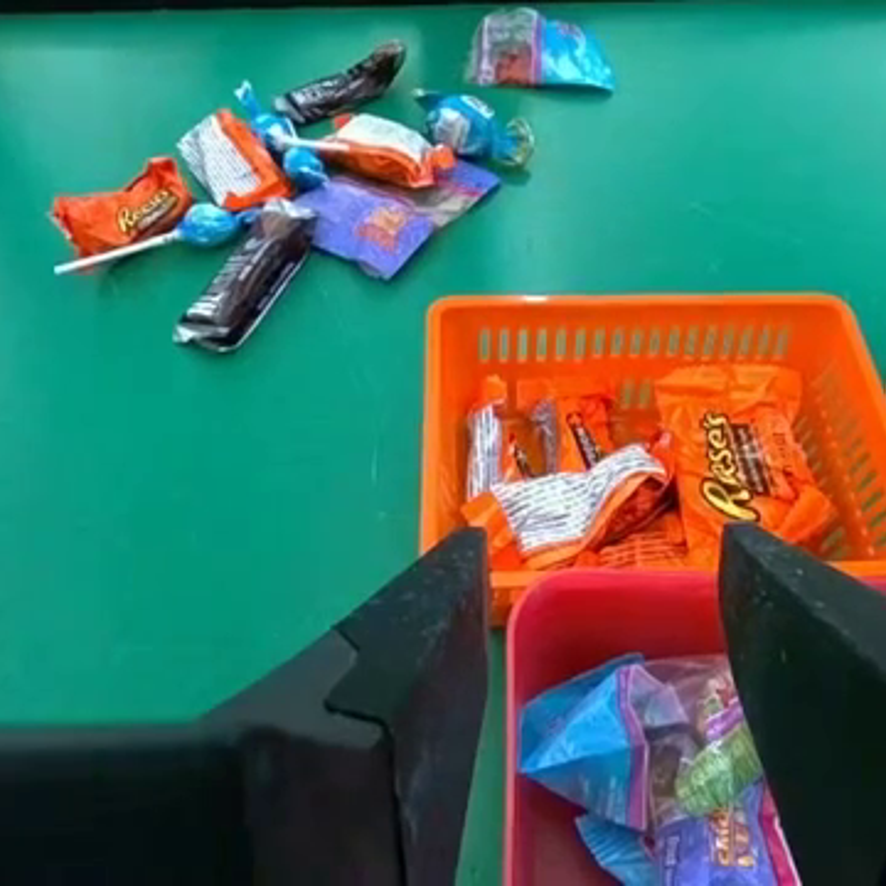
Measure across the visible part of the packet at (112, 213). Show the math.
Actual span ~ 5.6 cm
Opposite edges: (65, 233), (184, 185)
Apparent span = sqrt((184 - 65)**2 + (233 - 185)**2) = 128 px
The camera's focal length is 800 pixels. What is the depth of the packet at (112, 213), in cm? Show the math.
Depth = focal length * actual span / apparent span = 800 * 5.6 / 128 = 35.0 cm
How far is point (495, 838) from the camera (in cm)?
23.4
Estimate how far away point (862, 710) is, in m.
0.069
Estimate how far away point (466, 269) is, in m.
0.379
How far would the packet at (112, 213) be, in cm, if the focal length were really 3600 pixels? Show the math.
Depth = focal length * actual span / apparent span = 3600 * 5.6 / 128 = 157.5 cm
